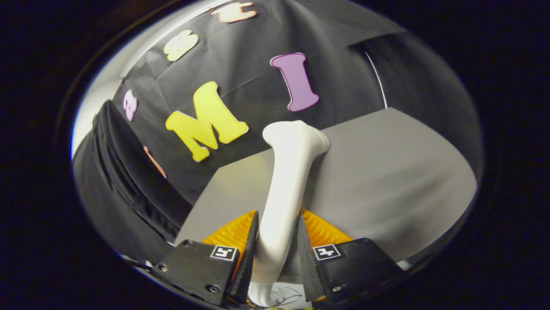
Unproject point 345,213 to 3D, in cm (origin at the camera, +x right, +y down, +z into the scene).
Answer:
(6.7, 6.5, 11.5)

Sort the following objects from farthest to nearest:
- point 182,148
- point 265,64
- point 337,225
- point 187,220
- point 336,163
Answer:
point 182,148
point 265,64
point 187,220
point 336,163
point 337,225

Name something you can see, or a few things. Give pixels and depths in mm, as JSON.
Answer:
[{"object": "white garment steamer", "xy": [285, 189], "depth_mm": 130}]

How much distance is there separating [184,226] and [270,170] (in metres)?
0.24

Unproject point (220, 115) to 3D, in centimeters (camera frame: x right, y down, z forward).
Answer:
(-24.8, -20.3, 53.0)

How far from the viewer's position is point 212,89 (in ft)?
1.53

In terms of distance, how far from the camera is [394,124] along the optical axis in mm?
181

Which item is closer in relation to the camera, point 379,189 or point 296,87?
point 379,189

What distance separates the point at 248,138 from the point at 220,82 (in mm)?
314

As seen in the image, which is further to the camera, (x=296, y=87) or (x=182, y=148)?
(x=182, y=148)

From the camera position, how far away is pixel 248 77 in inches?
17.97

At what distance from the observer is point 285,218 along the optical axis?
112mm

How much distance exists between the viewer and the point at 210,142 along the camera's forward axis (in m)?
0.59

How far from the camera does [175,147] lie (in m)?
0.59

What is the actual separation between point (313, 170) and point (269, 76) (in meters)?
0.47

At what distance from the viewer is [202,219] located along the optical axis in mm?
205

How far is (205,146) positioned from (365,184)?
0.66 metres

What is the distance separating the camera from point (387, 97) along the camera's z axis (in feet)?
1.21
